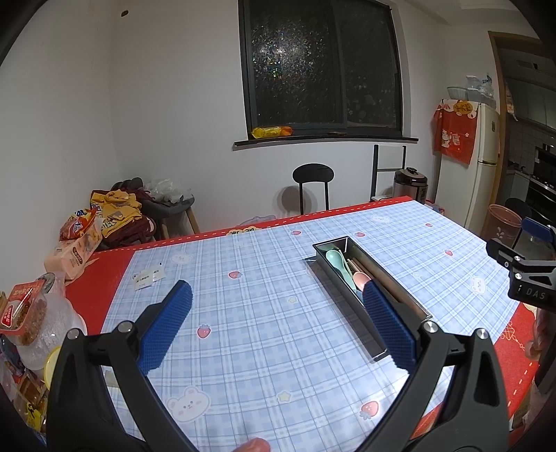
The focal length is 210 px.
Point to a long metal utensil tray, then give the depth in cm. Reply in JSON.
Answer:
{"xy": [411, 300], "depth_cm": 29.5}

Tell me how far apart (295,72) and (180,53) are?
782 millimetres

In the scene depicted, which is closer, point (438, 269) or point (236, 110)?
point (438, 269)

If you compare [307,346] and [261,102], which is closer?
[307,346]

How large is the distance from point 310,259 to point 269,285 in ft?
0.402

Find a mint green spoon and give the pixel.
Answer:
(339,263)

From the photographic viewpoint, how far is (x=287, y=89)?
1.257m

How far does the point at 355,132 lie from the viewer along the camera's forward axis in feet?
4.829

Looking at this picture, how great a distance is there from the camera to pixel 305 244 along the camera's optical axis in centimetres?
55.4

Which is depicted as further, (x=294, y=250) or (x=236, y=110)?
(x=236, y=110)

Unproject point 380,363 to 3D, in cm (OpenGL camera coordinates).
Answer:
(15.3, -21.0, -24.1)

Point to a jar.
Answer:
(31, 313)

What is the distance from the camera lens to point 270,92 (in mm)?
1233

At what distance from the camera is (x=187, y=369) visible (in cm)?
25.2

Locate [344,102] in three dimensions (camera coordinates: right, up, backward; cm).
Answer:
(50.8, 91.3, -138.8)

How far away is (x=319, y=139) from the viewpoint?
4.399ft

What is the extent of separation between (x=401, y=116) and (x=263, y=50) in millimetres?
1326

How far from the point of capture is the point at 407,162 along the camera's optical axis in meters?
1.621

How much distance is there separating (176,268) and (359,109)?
1682 millimetres

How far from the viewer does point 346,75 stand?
51.22 inches
